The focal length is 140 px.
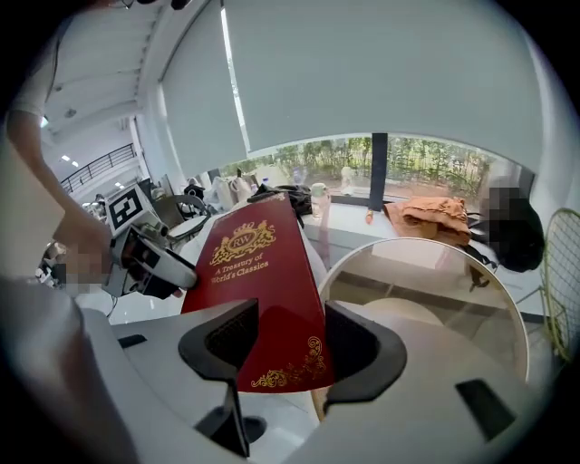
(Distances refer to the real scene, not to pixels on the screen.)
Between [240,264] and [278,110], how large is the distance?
2.805ft

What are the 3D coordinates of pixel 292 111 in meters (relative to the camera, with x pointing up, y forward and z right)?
(0.640, 0.585, 0.004)

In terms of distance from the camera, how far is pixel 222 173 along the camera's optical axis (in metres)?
1.48

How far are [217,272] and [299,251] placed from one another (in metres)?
0.10

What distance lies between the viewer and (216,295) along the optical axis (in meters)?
0.14

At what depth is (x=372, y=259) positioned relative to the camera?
1.290ft

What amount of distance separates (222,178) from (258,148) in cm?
43.8

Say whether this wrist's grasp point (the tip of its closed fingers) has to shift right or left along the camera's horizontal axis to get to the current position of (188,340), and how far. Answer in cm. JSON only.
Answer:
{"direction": "left", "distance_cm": 4.1}

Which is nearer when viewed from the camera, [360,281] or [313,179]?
[360,281]

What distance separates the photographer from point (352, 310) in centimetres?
7.9

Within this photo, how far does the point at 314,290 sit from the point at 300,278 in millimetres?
17

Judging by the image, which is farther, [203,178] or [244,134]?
[203,178]

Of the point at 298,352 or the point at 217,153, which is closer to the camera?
the point at 298,352

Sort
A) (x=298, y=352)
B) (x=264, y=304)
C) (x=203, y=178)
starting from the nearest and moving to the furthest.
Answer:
(x=298, y=352) → (x=264, y=304) → (x=203, y=178)

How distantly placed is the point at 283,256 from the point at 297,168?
1135mm

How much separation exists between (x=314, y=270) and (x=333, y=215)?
1.332 ft

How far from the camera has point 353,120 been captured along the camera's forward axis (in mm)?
474

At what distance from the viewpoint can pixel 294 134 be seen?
654 mm

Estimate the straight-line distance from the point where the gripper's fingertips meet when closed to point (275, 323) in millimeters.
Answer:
29

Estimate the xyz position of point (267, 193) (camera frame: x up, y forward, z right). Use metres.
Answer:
(0.174, 0.583, -0.104)

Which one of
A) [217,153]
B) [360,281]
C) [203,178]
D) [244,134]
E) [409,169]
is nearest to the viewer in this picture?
[360,281]

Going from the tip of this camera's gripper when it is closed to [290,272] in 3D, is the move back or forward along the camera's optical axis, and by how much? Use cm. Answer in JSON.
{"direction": "forward", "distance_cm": 2.7}

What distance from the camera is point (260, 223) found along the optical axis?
19.2 centimetres

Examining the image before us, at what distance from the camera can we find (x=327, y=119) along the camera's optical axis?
52.6cm

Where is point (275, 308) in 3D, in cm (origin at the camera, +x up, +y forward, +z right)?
(-6.9, 11.5, -1.4)

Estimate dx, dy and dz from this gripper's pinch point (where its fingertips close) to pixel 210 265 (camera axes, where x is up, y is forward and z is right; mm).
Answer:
(9, 58, -100)

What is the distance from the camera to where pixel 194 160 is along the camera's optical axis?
139.1cm
